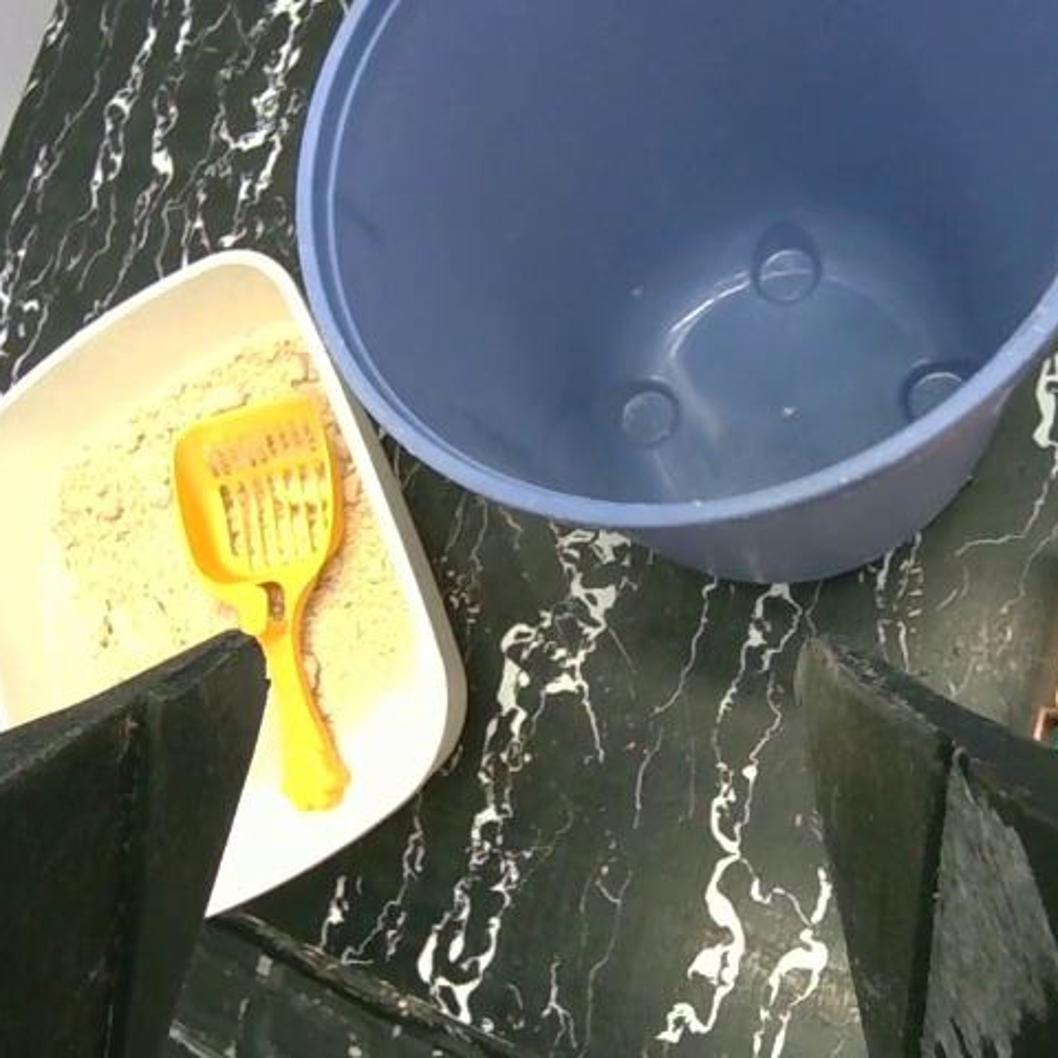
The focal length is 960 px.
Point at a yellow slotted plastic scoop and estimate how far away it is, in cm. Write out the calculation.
Location: (258, 479)
Edge pixels: (241, 409), (320, 807)
Apparent size = sqrt((320 - 241)**2 + (807 - 409)**2) = 406 px
Physical size ~ 24.1 cm
Distance = focal length * physical size / apparent size = 960 * 24.1 / 406 = 57.0 cm
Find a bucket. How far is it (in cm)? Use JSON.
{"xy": [713, 230], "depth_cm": 51.6}
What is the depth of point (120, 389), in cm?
63.7
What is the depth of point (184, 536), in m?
0.578
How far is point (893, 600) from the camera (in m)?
0.484
